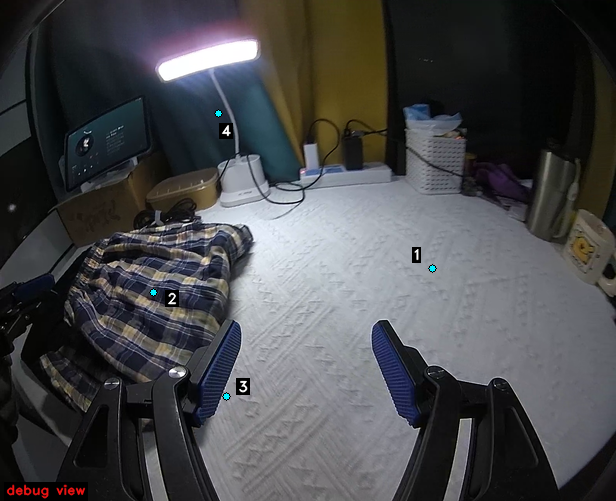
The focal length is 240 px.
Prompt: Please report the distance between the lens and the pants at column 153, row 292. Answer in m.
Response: 0.221 meters.

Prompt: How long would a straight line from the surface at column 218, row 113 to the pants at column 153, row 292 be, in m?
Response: 0.371 meters or so.

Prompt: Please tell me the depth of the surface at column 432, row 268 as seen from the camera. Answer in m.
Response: Around 0.259 meters.

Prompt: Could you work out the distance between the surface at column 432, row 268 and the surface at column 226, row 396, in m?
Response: Approximately 0.258 meters.

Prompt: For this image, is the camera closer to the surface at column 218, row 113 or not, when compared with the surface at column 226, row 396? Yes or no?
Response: no

